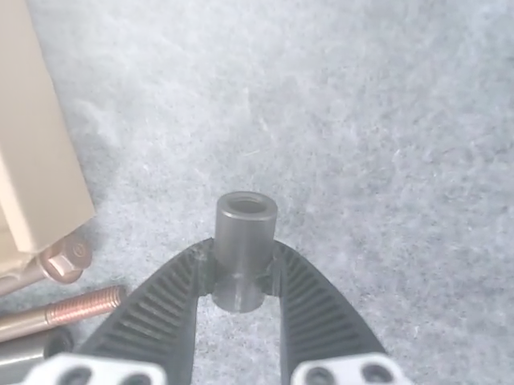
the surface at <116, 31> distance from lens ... 5.1 inches
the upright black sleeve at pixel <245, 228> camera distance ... 4.1 inches
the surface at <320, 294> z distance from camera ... 3.8 inches
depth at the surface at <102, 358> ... 3.0 inches
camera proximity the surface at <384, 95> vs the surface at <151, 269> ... The surface at <384, 95>
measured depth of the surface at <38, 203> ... 4.3 inches
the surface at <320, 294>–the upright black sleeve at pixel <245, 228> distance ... 1.1 inches
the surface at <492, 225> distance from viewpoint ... 5.4 inches
